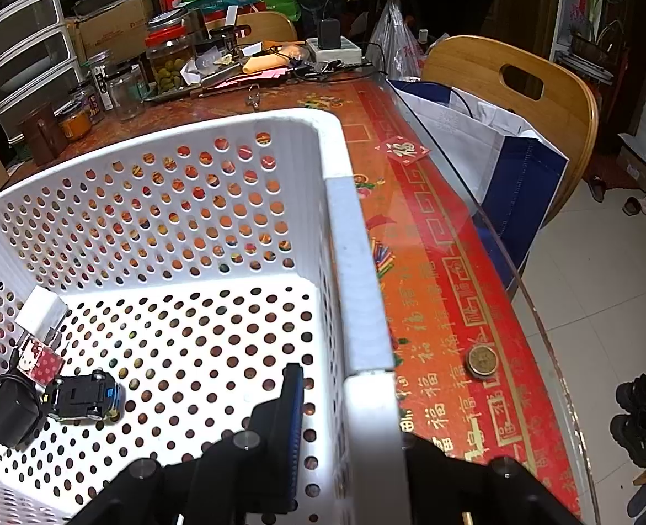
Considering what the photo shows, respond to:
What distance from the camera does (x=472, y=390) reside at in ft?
0.610

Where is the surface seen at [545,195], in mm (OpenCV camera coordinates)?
(346, -110, 439)

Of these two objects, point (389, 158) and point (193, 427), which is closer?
point (193, 427)

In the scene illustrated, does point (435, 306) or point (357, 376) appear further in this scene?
point (435, 306)

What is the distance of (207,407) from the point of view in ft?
0.582

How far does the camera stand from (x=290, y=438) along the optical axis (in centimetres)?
8.7

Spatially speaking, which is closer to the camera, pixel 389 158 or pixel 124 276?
pixel 124 276

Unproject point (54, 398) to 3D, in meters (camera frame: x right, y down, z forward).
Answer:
(-0.184, 0.089, 0.163)

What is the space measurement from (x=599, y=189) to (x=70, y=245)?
2468mm

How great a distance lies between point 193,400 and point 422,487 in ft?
0.521

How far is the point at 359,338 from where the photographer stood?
7.3 centimetres

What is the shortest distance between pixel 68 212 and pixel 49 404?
0.443ft

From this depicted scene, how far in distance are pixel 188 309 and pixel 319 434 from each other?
12.6cm

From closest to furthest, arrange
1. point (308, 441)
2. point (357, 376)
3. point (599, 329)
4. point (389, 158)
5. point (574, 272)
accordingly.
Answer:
point (357, 376) < point (308, 441) < point (389, 158) < point (599, 329) < point (574, 272)

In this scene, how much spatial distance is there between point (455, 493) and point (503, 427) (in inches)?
5.60

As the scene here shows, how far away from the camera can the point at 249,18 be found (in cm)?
85.4

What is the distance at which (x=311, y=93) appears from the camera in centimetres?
52.0

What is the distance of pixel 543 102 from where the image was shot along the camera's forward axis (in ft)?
1.416

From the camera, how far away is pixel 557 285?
118.4 cm

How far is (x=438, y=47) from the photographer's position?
22.52 inches

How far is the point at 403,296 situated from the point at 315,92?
1.406 feet

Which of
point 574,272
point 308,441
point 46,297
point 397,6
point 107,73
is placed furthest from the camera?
point 574,272

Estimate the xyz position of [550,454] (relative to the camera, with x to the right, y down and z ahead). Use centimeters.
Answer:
(14.1, 11.5, 14.8)
